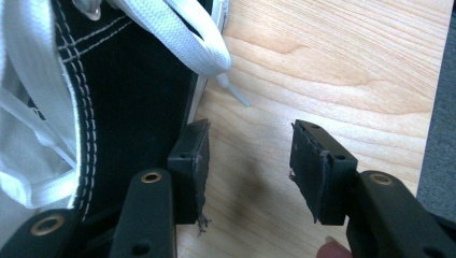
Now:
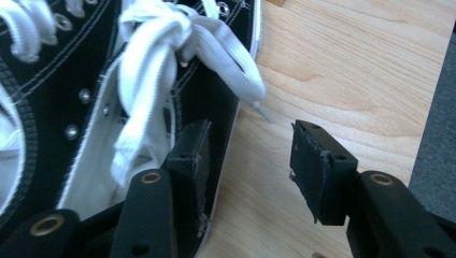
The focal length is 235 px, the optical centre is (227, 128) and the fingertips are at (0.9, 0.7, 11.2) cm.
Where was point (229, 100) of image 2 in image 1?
[183, 77]
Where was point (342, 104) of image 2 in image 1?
[334, 79]
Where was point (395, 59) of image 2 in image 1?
[393, 22]
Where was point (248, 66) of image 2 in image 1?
[207, 30]
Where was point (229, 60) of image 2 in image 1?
[170, 15]
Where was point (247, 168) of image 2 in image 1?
[220, 165]
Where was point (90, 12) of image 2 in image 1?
out of view
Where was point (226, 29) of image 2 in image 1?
out of view
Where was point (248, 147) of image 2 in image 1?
[220, 139]
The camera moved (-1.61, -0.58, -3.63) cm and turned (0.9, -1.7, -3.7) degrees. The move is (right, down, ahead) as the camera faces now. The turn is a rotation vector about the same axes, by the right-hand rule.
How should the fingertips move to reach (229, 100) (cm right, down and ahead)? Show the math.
Match in image 1: (183, 77)
Lens distortion: small
With the camera's turn undone = (183, 77) rotated by (-0.9, 1.7, 3.7) degrees = (194, 79)
Disparity in x = 194 - 229 = -35 px
Pixels from centre = 194 - 227 = -33 px
Depth = (focal length * move right - pixels from centre * move ahead) / disparity = (235 * (-1.61) - (-33) * (-3.63)) / (-35) = (-378.35 - 119.79) / (-35) = -498.14 / (-35) = 14.2 cm
Right of the camera = (x - centre x) * depth / focal length = (229 - 227) * 14.2 / 235 = 0.1 cm
Down from the camera = (y - centre y) * depth / focal length = (100 - 128) * 14.2 / 235 = -1.7 cm
From the fingertips = (right, down, depth) - fingertips = (0.1, -1.7, 14.2) - (0.9, 0.7, 11.2) = (-0.8, -2.4, 3.0) cm
Is that point where the fingertips would close? no
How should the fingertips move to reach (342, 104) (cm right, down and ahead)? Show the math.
Match in image 1: (334, 79)
Lens distortion: small
With the camera's turn undone = (334, 79) rotated by (-0.9, 1.7, 3.7) degrees = (345, 89)
Disparity in y = 89 - 104 = -15 px
Pixels from centre = 89 - 128 = -39 px
Depth = (focal length * move down - pixels from centre * move ahead) / disparity = (235 * (-0.58) - (-39) * (-3.63)) / (-15) = (-136.3 - 141.57) / (-15) = -277.87 / (-15) = 18.5 cm
Right of the camera = (x - centre x) * depth / focal length = (342 - 227) * 18.5 / 235 = 9.1 cm
Down from the camera = (y - centre y) * depth / focal length = (104 - 128) * 18.5 / 235 = -1.9 cm
From the fingertips = (right, down, depth) - fingertips = (9.1, -1.9, 18.5) - (0.9, 0.7, 11.2) = (8.2, -2.6, 7.3) cm
Is that point where the fingertips would close? no
